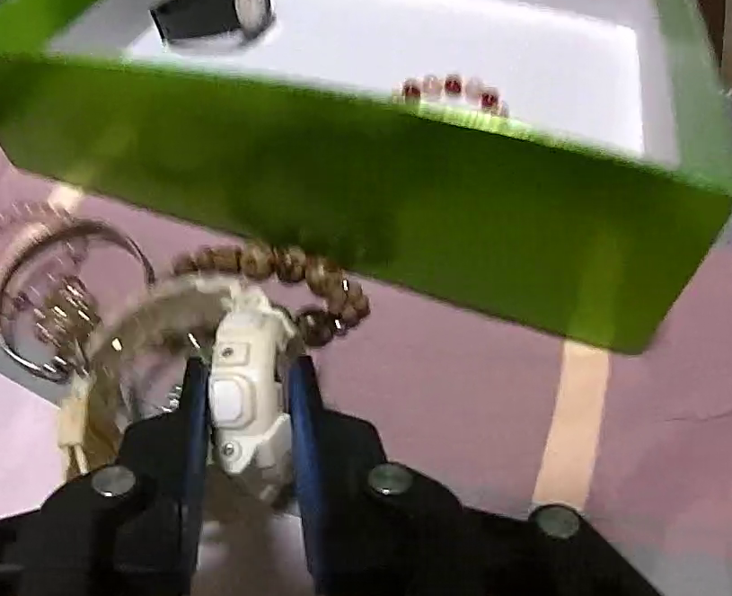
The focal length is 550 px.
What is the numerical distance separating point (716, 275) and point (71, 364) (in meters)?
0.227

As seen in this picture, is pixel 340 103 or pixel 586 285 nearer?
pixel 340 103

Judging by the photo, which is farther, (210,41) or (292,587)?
(210,41)

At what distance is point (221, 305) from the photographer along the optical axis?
145mm

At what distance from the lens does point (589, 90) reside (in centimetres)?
23.0

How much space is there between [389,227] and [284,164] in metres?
0.034

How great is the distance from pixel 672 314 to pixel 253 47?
0.229 metres

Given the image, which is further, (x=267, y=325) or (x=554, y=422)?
(x=554, y=422)

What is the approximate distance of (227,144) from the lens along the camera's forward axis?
148mm

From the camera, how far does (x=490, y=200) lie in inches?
5.11

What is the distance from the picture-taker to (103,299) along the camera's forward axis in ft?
0.587

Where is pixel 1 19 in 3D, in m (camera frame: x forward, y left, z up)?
(0.180, 0.156, 0.122)

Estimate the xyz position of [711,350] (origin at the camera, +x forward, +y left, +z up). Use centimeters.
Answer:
(15.7, -11.6, -2.0)

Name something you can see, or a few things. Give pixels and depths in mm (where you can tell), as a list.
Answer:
- open green box (441, 209): 139 mm
- brown bead bracelet (288, 271)
- white watch (250, 388): 110 mm
- black watch (214, 11): 244 mm
- red-and-pink bead bracelet (450, 92)

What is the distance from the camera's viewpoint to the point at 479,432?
15.2 cm

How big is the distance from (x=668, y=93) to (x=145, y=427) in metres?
0.198

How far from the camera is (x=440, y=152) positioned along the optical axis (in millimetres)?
123

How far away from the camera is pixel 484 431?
152 mm
